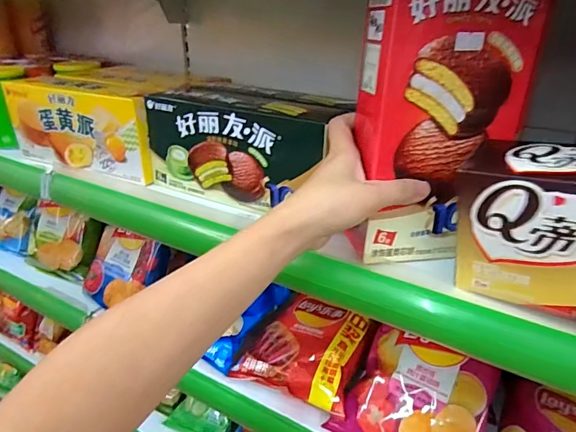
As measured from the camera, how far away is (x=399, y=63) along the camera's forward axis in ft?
0.950

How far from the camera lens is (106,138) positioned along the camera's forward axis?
1.639 feet

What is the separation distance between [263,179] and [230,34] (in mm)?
459

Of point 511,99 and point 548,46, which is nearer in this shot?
point 511,99

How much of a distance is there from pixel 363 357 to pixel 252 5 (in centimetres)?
63.1

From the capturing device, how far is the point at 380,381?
18.65 inches

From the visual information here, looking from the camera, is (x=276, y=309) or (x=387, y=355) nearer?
(x=387, y=355)

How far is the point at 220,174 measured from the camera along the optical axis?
17.63 inches

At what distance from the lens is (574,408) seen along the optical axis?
0.458m

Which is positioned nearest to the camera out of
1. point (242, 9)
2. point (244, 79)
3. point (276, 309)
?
point (276, 309)

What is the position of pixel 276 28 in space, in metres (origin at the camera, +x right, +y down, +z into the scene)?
(-0.023, -0.364, 0.795)

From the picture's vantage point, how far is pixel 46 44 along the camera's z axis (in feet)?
2.807

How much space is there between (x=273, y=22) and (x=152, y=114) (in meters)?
0.423

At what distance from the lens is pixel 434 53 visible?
0.291 meters

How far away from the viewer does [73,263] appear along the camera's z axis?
716 millimetres

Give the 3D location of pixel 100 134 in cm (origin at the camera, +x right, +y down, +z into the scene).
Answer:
(-23.0, -10.0, 50.1)

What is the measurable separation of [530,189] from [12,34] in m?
0.926

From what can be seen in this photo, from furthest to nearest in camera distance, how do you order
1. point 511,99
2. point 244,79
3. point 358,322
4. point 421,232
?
1. point 244,79
2. point 358,322
3. point 421,232
4. point 511,99

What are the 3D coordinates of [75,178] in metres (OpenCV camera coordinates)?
(-0.287, -0.051, 0.553)

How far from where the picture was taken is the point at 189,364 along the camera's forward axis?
0.279m

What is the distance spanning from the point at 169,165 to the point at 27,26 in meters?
0.579

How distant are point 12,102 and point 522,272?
63.1 cm
